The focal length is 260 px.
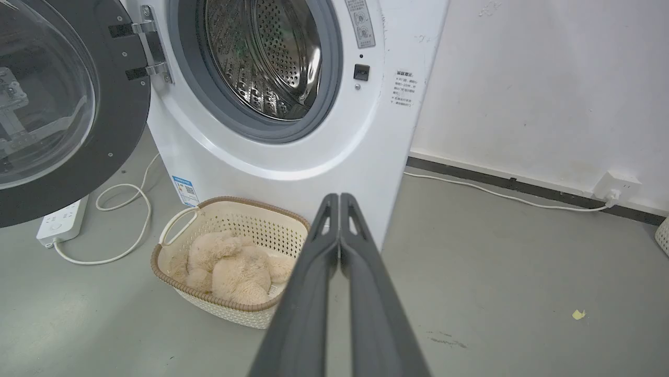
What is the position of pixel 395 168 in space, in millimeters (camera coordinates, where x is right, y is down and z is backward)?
(104, -62, -452)

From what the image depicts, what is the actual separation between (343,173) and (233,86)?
344 millimetres

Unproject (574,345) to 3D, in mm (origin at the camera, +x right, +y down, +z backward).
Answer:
(541, 326, -557)

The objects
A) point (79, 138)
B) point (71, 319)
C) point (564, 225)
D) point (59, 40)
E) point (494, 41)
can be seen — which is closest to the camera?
point (59, 40)

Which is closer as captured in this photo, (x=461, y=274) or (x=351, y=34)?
(x=351, y=34)

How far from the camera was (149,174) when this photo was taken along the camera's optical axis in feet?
3.037

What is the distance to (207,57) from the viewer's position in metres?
0.537

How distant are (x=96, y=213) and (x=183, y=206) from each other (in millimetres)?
263

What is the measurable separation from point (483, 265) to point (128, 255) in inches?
38.18

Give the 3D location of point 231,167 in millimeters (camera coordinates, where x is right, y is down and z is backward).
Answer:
(-242, -84, -592)

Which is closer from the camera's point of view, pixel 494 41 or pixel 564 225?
pixel 494 41

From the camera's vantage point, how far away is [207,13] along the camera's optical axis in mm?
499

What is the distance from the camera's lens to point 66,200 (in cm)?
46.5

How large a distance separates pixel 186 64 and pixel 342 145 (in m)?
0.347

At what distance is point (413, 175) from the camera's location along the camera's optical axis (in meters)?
0.998

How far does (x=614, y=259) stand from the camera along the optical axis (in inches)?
28.77

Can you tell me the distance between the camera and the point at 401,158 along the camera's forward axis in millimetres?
436

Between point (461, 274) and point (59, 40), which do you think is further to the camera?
point (461, 274)

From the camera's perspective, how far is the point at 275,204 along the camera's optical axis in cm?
61.5

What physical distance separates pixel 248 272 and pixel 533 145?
94.5 centimetres

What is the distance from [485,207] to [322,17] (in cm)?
79.3

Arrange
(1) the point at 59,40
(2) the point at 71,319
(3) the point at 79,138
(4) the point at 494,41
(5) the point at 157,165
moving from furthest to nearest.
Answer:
(5) the point at 157,165 → (4) the point at 494,41 → (2) the point at 71,319 → (3) the point at 79,138 → (1) the point at 59,40

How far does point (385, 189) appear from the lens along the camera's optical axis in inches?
19.11
